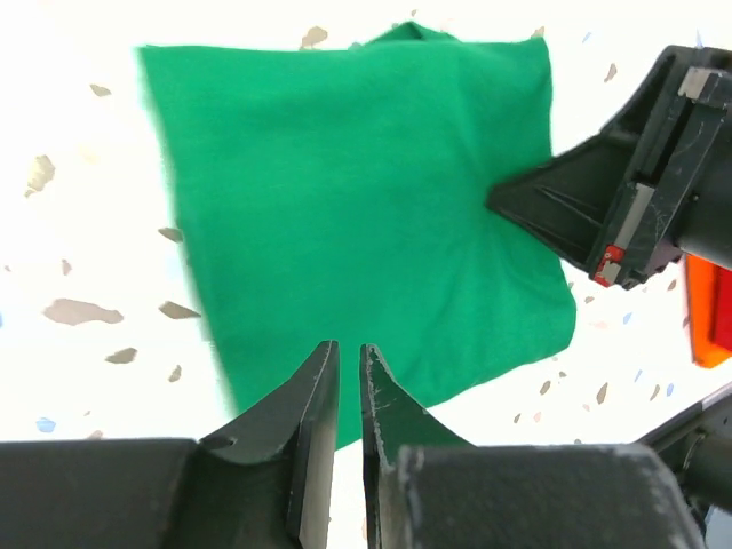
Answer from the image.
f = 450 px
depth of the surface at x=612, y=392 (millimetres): 370
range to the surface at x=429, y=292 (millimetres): 255
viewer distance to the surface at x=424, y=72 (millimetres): 224
